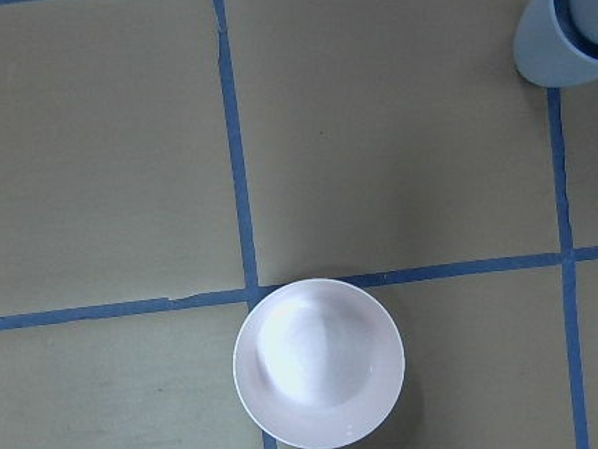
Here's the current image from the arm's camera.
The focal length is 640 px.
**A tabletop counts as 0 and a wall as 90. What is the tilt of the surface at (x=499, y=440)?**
Roughly 0 degrees

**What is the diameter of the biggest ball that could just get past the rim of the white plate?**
Roughly 4 inches

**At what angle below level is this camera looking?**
Roughly 88 degrees

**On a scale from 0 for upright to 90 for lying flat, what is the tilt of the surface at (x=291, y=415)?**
Roughly 22 degrees

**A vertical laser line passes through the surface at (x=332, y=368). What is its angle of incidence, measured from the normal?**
Roughly 2 degrees

